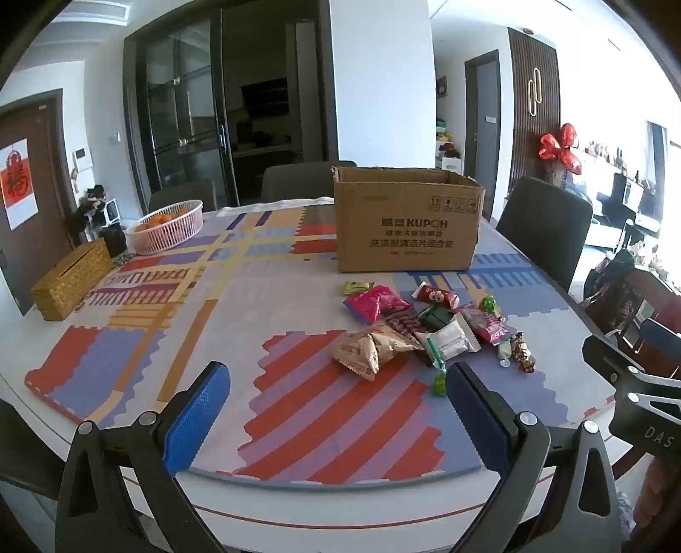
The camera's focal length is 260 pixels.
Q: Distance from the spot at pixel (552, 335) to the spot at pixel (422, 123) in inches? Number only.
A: 56.8
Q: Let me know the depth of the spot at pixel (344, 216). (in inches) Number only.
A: 14.3
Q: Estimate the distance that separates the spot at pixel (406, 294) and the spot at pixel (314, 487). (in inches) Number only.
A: 11.0
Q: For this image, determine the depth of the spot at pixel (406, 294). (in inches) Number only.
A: 14.5
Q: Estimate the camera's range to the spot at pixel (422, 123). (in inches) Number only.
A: 49.3
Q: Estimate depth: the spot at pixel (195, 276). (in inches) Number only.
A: 17.7
